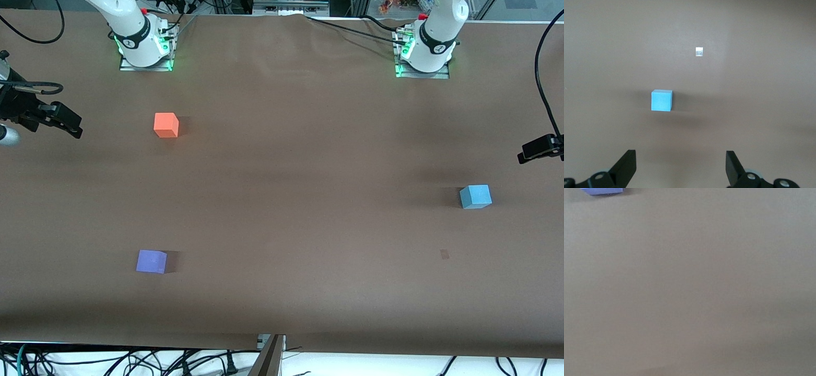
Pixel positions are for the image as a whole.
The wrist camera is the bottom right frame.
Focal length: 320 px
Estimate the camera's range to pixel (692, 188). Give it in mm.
Approximately 558 millimetres.
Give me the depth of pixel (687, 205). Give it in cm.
56.1 centimetres from the camera.
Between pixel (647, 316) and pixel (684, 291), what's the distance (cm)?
Around 8.1 centimetres.
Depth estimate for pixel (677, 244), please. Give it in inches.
Maybe 22.3 inches.
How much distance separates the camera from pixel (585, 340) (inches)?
22.5 inches, roughly.
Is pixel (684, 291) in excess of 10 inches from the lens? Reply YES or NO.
YES.
